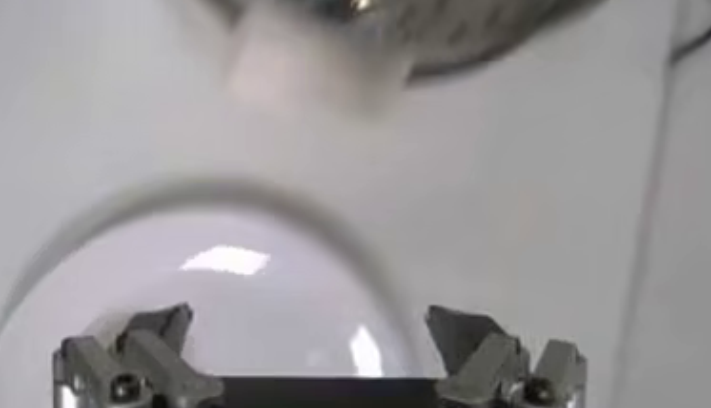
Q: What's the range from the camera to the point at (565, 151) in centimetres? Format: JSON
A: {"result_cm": 56.6}
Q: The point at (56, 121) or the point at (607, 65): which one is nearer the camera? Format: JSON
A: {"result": "point at (56, 121)"}
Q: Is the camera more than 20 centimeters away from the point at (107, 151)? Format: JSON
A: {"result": true}
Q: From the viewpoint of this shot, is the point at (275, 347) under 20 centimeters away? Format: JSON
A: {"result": false}
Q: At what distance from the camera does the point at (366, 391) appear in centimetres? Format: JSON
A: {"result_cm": 16.7}
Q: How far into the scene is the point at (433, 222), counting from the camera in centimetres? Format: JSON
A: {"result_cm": 53.1}
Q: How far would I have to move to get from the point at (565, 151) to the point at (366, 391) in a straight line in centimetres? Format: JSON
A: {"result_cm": 44.7}
